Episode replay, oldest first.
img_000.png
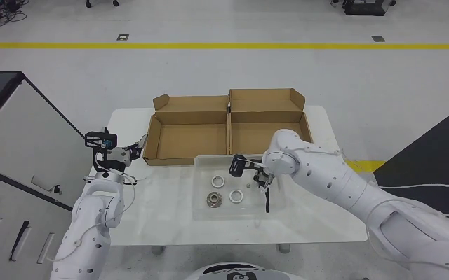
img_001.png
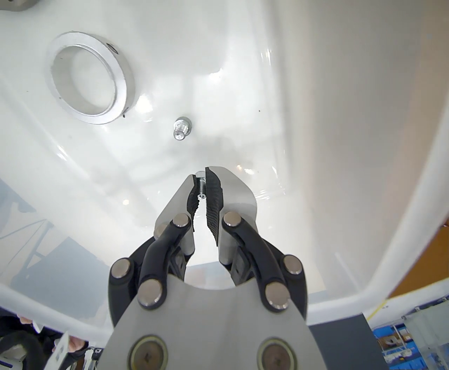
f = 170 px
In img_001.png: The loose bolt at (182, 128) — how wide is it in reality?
~0.013m.

